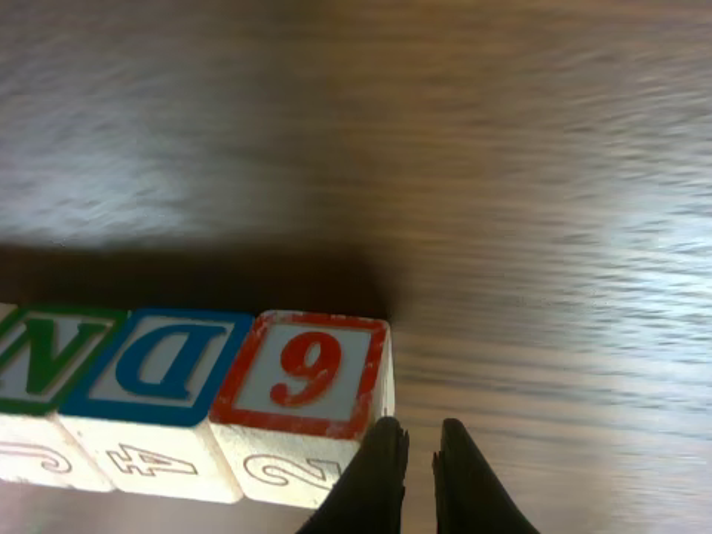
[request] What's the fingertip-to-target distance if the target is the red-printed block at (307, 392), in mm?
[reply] 23
